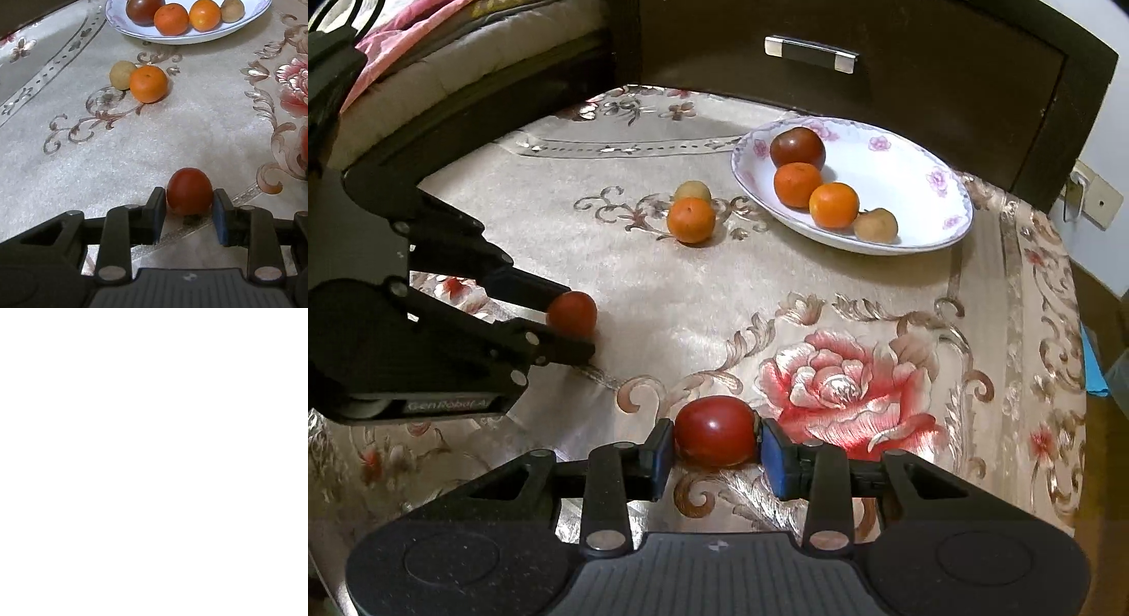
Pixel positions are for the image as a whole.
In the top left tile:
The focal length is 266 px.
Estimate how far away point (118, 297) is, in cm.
5.0
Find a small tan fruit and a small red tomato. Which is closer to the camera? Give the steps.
Small tan fruit: pixel (232, 8), depth ≈ 23.8 cm
Small red tomato: pixel (190, 190), depth ≈ 14.3 cm
Comparison: 14.3 < 23.8
Closer: small red tomato
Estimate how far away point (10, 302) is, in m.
0.04
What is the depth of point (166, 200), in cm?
15.1
